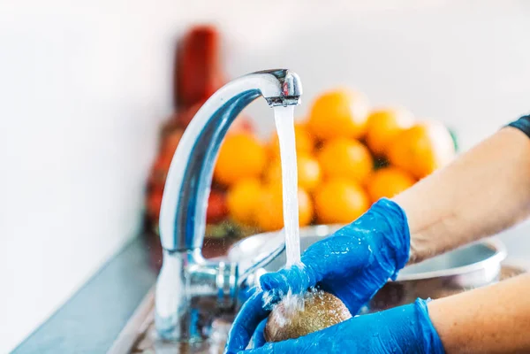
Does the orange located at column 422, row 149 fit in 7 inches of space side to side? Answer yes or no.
Yes.
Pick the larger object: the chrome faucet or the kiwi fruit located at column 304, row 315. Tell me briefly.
Looks like the chrome faucet.
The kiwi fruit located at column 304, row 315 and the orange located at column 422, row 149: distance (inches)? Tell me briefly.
About 17.2 inches apart.
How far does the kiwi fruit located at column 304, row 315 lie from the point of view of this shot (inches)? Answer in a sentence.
I'd say 28.5 inches.
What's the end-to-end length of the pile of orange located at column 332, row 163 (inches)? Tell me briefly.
Maybe 12.0 inches.
